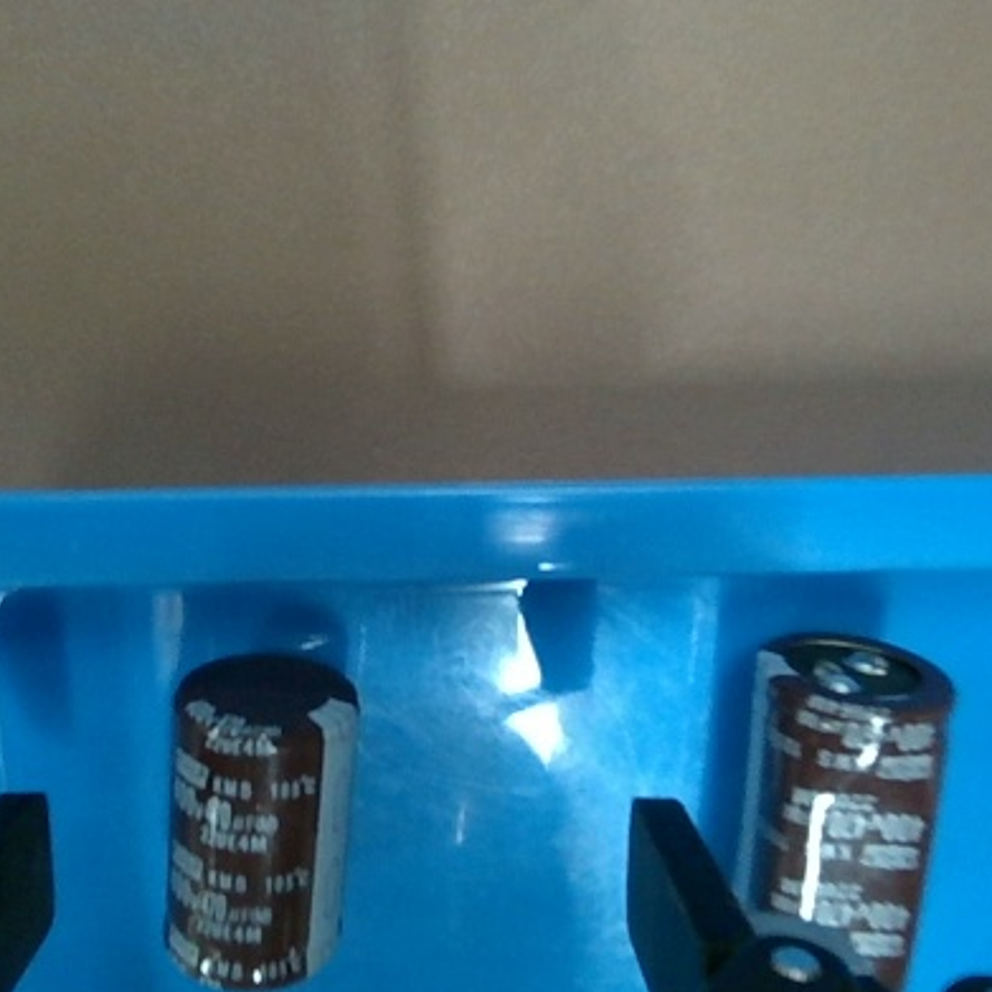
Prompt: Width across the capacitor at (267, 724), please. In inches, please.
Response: Best guess: 1.1 in.

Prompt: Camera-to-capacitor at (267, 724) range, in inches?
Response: Looks like 5.9 in.

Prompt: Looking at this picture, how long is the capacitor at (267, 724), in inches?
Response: Around 2.1 in long.

